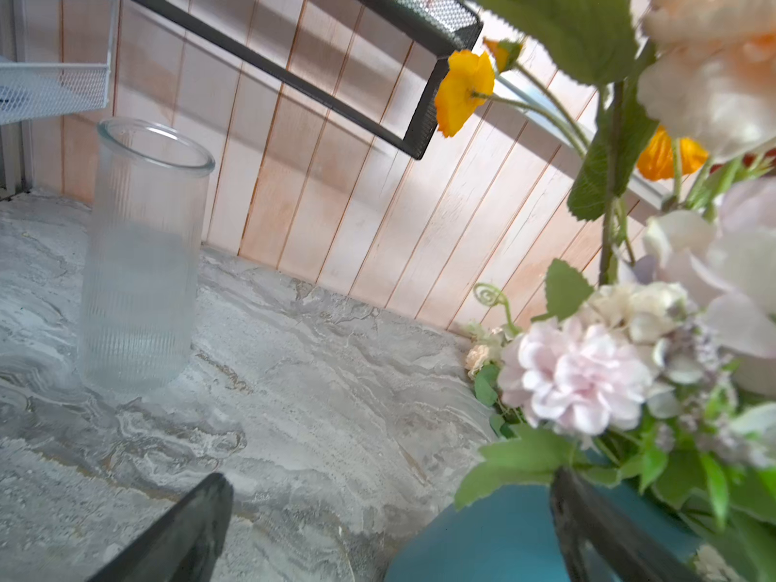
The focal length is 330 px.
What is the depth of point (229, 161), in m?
0.482
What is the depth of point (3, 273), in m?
0.319
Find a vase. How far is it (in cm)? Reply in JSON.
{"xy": [153, 168], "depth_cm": 20.6}
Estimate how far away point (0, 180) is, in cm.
41.9
